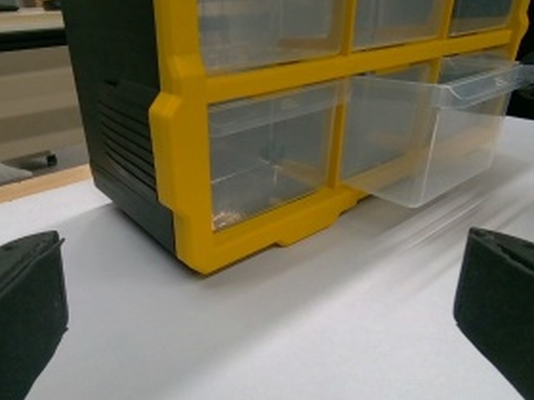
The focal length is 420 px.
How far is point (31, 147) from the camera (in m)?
1.261
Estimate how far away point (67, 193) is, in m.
0.385
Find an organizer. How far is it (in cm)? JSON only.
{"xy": [279, 103], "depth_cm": 24.3}
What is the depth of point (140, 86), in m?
0.225
